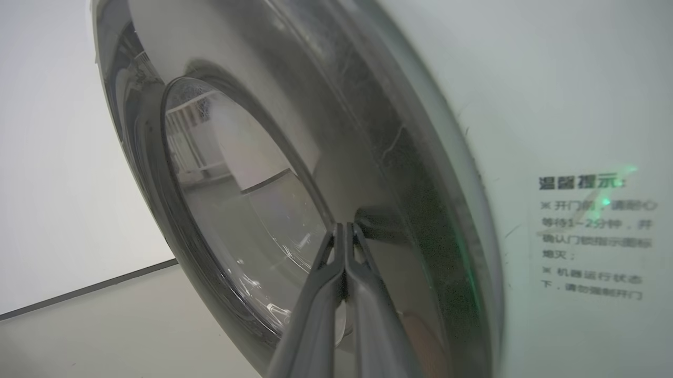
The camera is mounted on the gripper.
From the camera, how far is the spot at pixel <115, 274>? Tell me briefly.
Roughly 1287 mm from the viewpoint.

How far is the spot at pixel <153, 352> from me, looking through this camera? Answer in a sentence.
The camera is 843 mm from the spot at pixel <153, 352>.

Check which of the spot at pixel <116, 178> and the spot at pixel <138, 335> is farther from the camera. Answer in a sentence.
The spot at pixel <116, 178>, it's more distant.

